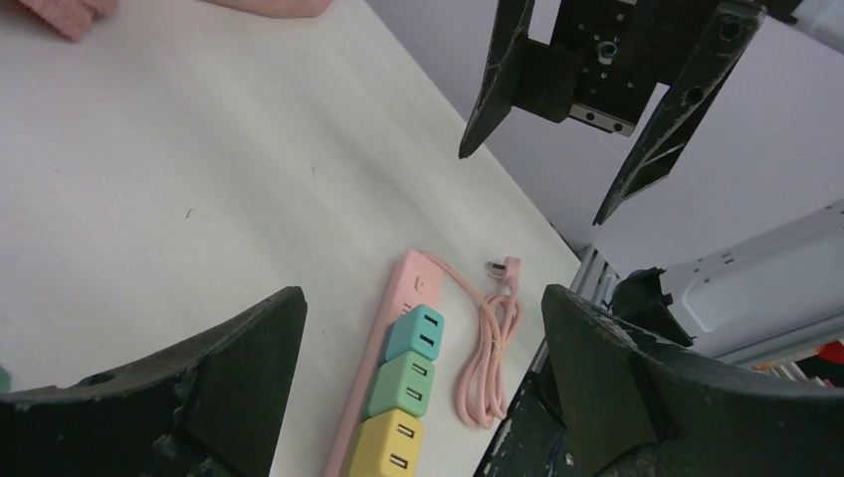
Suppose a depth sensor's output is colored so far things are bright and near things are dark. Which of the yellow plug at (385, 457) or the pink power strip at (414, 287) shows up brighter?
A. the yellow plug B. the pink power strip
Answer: B. the pink power strip
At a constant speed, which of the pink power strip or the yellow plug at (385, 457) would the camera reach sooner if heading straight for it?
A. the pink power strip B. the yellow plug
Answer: B. the yellow plug
